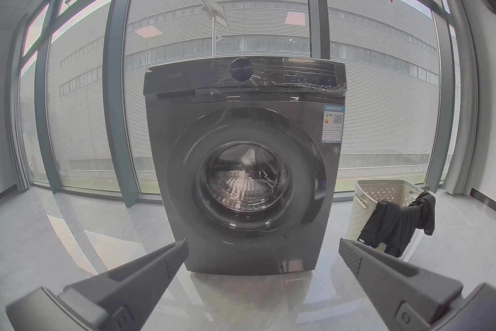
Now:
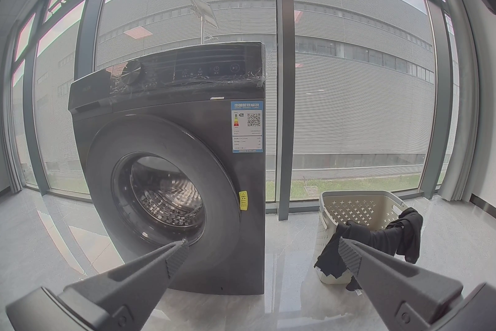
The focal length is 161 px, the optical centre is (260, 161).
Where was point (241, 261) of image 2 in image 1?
[307, 236]
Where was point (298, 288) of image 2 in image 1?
[340, 263]
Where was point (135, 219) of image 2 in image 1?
[210, 206]
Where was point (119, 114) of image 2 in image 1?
[221, 104]
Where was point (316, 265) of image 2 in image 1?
[360, 239]
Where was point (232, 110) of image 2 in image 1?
[325, 111]
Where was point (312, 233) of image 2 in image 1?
[341, 220]
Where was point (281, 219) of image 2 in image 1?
hidden
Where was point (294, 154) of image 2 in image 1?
hidden
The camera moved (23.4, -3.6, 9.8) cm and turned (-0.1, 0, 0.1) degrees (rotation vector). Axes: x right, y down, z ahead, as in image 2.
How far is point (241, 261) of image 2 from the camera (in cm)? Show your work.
In image 1: (307, 236)
Lens distortion: too large to triangulate
Estimated depth ≈ 45.1 cm
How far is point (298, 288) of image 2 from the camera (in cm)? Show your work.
In image 1: (340, 263)
Lens distortion: too large to triangulate
Estimated depth ≈ 55.9 cm
